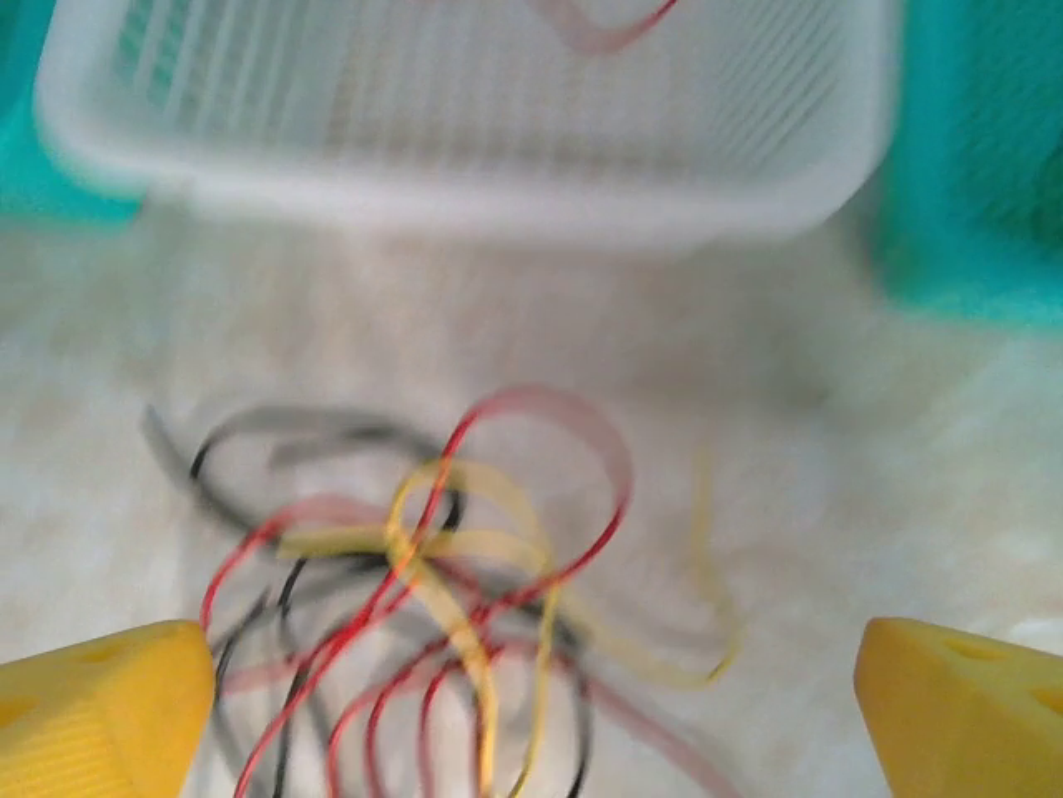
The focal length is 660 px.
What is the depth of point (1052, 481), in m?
0.256
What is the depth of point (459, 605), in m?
0.263
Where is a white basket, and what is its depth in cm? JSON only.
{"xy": [426, 115], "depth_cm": 30.6}
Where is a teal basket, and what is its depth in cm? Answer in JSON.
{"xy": [1002, 215], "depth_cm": 27.8}
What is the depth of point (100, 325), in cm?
30.4
